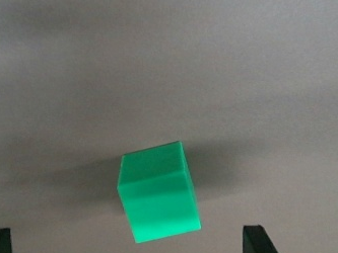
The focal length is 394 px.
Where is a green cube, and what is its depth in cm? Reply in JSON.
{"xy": [157, 191], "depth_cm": 19.1}
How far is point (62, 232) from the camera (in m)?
0.237
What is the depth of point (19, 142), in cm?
21.8
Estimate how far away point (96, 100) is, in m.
0.210
